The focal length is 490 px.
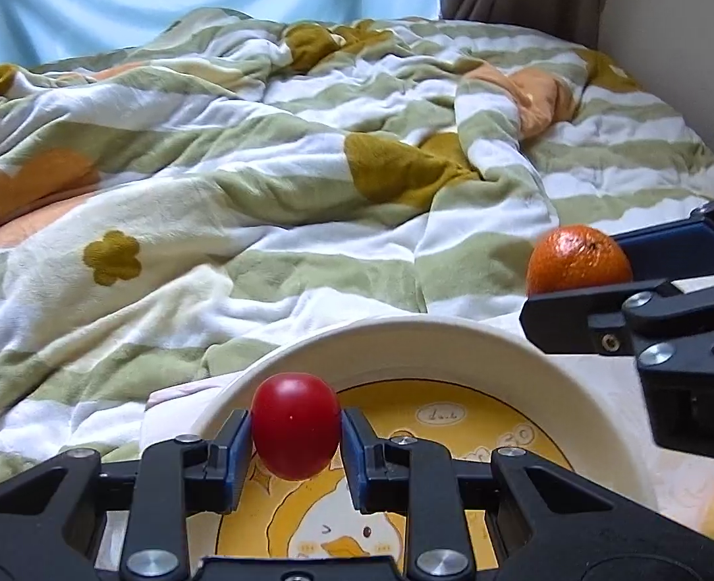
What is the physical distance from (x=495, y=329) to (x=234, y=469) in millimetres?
138

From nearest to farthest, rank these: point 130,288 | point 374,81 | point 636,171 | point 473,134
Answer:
1. point 130,288
2. point 473,134
3. point 636,171
4. point 374,81

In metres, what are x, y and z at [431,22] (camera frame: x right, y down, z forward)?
(0.190, -0.626, 1.022)

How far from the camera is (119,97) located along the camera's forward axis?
585 millimetres

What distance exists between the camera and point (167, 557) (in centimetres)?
5.8

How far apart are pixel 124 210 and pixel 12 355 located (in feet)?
0.662

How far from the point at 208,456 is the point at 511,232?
1.377ft

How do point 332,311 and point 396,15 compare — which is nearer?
point 332,311

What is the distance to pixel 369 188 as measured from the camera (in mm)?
571

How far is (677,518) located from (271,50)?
0.894 m

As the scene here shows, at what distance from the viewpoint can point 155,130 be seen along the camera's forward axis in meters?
0.622

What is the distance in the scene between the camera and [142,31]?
41.43 inches

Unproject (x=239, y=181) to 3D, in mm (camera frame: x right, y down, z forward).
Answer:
(-132, -125, 541)

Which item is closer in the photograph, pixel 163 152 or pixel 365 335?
pixel 365 335

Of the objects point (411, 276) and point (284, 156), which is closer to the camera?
point (411, 276)

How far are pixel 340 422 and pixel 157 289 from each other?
1.315 feet

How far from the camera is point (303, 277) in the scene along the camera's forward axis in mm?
500

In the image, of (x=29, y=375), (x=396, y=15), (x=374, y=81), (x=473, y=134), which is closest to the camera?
(x=29, y=375)

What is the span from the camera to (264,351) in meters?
0.437

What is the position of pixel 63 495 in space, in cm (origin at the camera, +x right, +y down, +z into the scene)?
(-5.1, 3.6, 7.0)

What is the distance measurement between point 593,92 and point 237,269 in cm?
76.8

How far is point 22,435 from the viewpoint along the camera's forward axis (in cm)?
36.9

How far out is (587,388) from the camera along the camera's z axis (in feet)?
0.624
